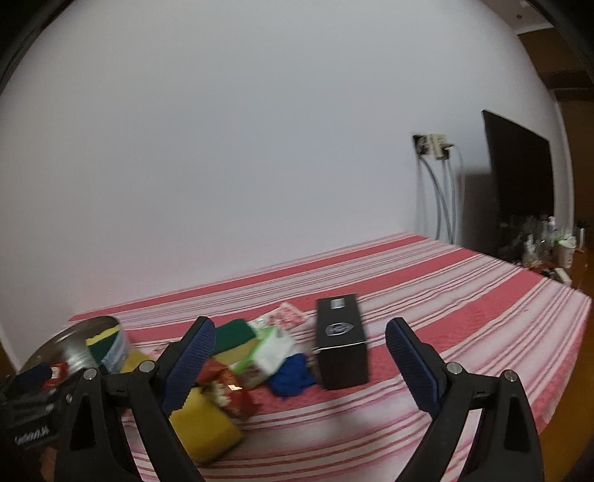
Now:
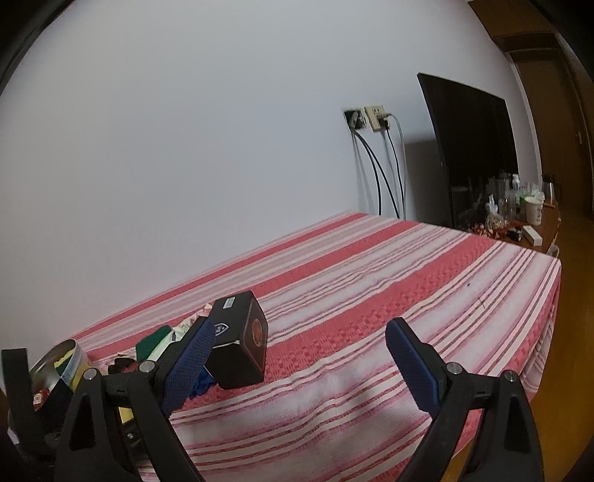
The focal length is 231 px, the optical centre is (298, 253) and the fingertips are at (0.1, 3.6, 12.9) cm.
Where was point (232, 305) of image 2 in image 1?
[344, 306]
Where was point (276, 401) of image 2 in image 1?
[386, 401]
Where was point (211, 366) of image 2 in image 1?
[323, 366]
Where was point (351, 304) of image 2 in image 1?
[436, 316]
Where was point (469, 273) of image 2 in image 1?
[526, 300]
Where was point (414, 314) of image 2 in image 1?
[489, 330]
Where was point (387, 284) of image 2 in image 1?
[463, 302]
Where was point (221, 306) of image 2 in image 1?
[328, 306]
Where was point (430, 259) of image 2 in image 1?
[494, 285]
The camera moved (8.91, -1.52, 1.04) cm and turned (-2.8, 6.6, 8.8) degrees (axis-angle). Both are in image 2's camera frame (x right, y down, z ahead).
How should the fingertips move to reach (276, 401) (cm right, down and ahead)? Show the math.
Match in image 1: (386, 401)
Lens distortion: too large to triangulate
Depth by eye ≈ 15.5 cm
Right of the camera ≈ -1.8 cm
Down from the camera ≈ 11.8 cm
From the fingertips = (right, down, depth) - fingertips = (-1.8, 11.8, 15.5) - (0.1, 3.6, 12.9) = (-1.9, 8.2, 2.6) cm
Is that point where the fingertips would close? no
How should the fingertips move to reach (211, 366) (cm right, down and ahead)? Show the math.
Match in image 1: (323, 366)
Lens distortion: too large to triangulate
Depth by eye ≈ 16.1 cm
Right of the camera ≈ -7.1 cm
Down from the camera ≈ 9.2 cm
From the fingertips = (right, down, depth) - fingertips = (-7.1, 9.2, 16.1) - (0.1, 3.6, 12.9) = (-7.2, 5.6, 3.2) cm
Is that point where the fingertips would close? no
